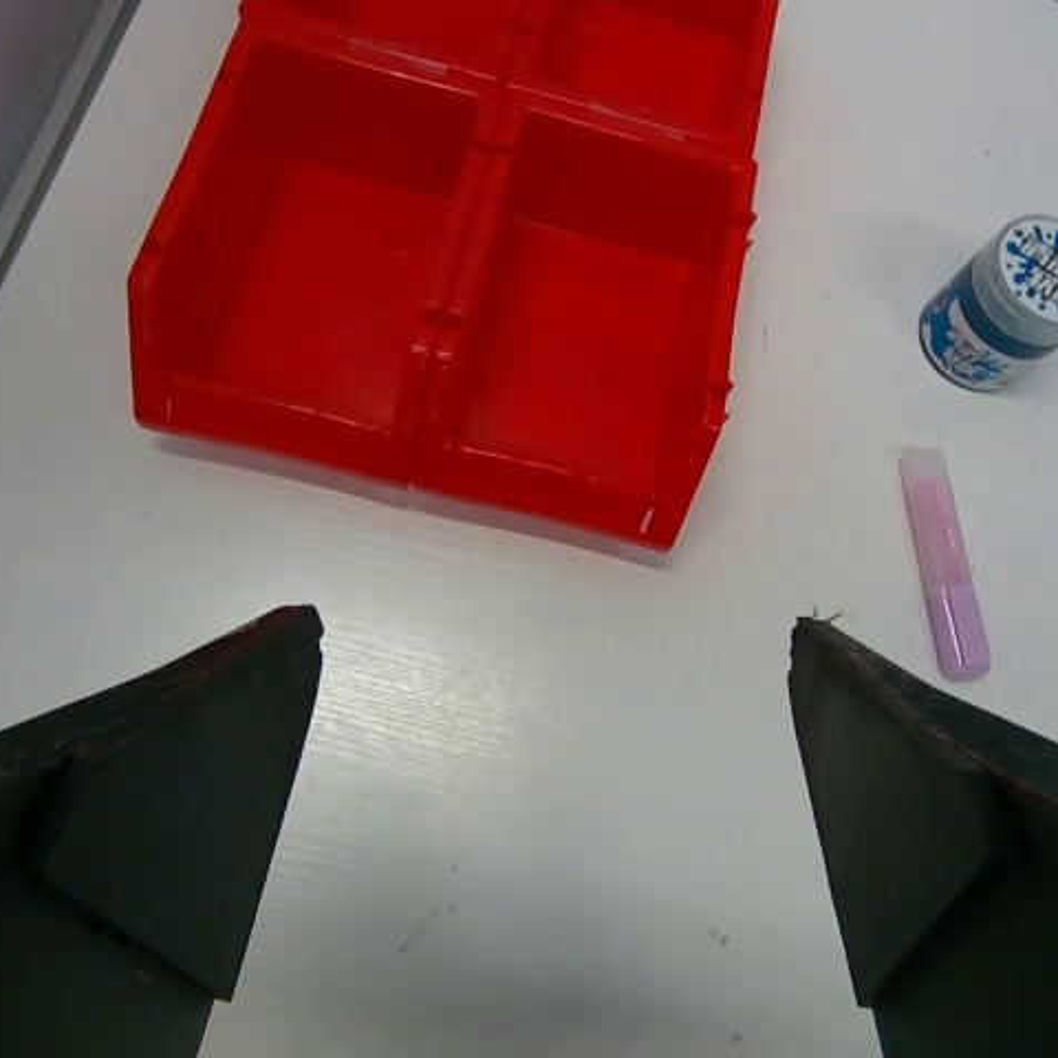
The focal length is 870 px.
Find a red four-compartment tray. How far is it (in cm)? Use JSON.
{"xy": [276, 408], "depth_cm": 35.8}
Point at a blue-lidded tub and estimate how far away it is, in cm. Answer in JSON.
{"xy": [1015, 298], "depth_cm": 40.9}
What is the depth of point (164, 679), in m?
0.108
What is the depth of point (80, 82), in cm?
44.8
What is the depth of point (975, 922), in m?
0.077
